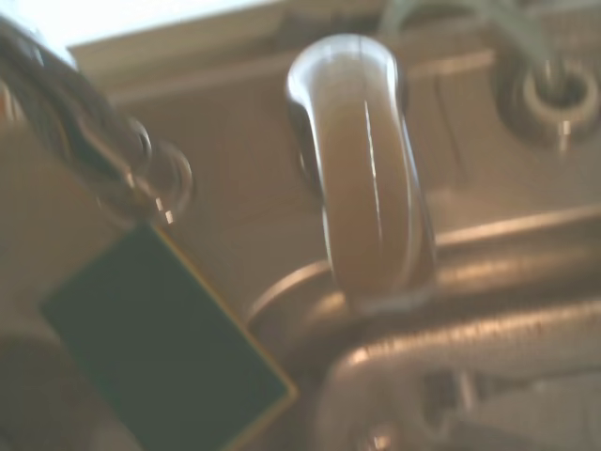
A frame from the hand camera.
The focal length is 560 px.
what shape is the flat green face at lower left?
It's a rectangle.
Kindly provide the distance between point column 501, row 400 and the yellow-green sponge located at column 160, row 348. (Unit: centimetres)
14.8
please estimate depth for the yellow-green sponge located at column 160, row 348
(Unit: centimetres)
23.4
distance from camera to point column 565, row 184 in centimetres?
26.4
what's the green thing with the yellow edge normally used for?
It's normally used for scrubbing dishes and wiping surfaces.
the depth at point column 326, row 101 in centimetres?
22.3
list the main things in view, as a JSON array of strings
["green and yellow sponge", "metal sink", "shiny metal faucet parts"]
